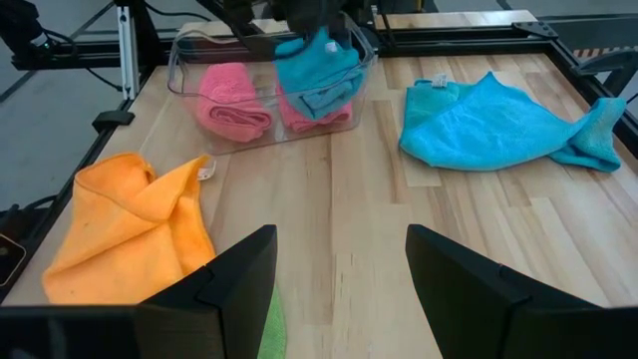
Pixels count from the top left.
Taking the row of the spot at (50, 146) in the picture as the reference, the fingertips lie below it.
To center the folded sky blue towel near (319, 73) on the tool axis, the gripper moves 0.9 cm to the left and 4.0 cm up.
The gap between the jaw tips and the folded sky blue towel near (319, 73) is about 35.4 cm.
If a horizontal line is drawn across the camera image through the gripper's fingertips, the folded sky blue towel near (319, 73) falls above it.
